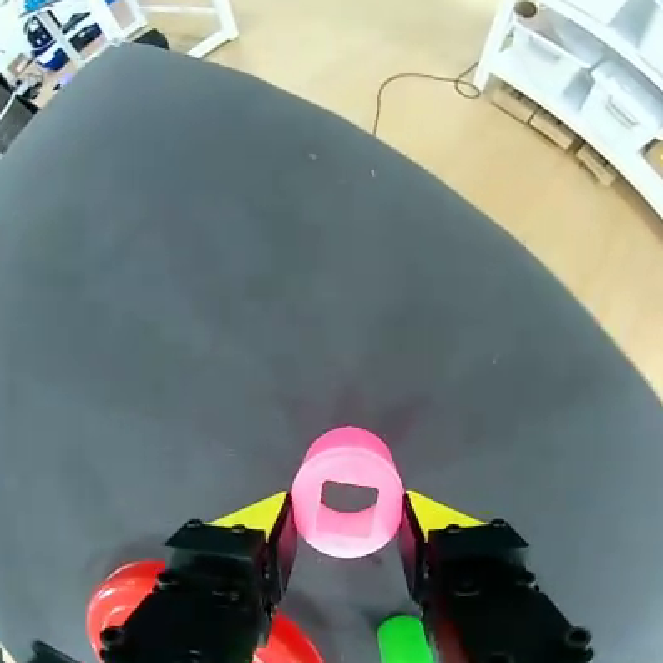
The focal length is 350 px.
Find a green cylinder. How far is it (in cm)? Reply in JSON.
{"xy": [406, 660], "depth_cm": 12.9}
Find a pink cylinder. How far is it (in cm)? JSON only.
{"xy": [351, 456], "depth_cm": 10.8}
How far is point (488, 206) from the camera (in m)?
0.949
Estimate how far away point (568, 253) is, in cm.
93.3
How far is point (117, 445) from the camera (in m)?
0.170
